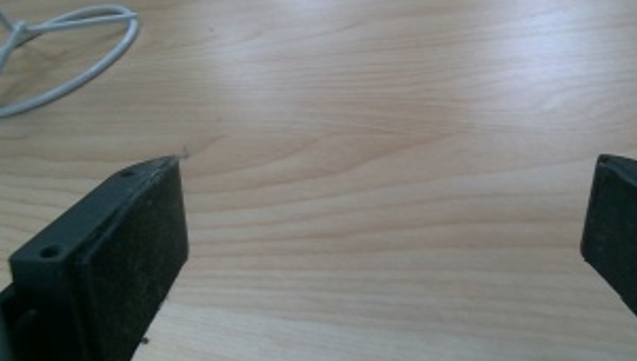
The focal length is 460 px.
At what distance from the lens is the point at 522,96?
191 millimetres

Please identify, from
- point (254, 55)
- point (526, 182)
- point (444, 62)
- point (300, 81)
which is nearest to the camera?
point (526, 182)

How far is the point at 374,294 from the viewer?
15.2 centimetres

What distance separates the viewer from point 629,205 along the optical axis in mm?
79

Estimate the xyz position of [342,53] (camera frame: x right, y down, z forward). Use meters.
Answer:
(0.014, -0.070, 0.251)

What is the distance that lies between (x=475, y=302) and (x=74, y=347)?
11.2 cm

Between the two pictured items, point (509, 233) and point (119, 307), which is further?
point (509, 233)

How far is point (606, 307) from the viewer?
12.8cm

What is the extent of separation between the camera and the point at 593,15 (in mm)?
214

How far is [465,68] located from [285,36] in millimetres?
117

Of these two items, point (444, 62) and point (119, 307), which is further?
point (444, 62)

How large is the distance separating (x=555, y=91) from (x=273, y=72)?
0.478ft

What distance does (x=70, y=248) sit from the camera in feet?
0.210

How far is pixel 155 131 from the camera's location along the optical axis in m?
0.248

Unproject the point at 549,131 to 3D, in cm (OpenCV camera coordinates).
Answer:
(9.1, -1.9, 17.5)

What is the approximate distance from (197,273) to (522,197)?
0.123 m

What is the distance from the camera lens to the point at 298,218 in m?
0.182
